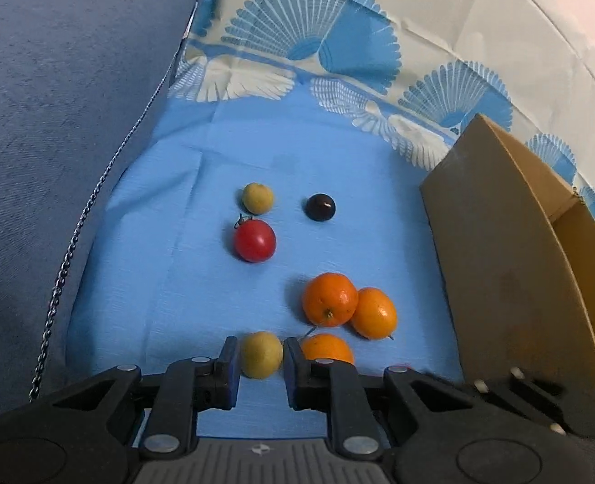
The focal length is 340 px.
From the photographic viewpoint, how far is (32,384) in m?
0.11

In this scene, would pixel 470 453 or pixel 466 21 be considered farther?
pixel 466 21

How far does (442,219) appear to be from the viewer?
37.0 centimetres

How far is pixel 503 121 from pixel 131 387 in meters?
0.72

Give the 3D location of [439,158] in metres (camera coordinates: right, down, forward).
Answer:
(0.228, -0.135, 0.498)

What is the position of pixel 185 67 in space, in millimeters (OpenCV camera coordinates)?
(-154, -252, 420)

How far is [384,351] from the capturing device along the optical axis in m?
0.25

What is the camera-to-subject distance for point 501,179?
0.955 feet

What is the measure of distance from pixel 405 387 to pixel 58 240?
0.17 m

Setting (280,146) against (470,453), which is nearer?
(470,453)

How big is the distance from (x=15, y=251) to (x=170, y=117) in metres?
0.28

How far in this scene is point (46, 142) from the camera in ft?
0.37

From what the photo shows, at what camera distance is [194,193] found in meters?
0.27

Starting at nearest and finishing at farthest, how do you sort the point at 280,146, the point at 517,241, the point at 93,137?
1. the point at 93,137
2. the point at 517,241
3. the point at 280,146

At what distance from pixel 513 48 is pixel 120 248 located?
0.69m

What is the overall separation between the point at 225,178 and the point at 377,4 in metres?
0.38

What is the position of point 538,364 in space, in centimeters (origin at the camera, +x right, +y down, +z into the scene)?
(19.1, 8.9, 20.1)

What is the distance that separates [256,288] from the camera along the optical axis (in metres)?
0.24

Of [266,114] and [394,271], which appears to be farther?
[266,114]

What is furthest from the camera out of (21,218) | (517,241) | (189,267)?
(517,241)

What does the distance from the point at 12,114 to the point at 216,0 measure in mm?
407

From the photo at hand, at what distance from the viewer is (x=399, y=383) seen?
0.281ft

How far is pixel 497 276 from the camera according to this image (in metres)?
0.27
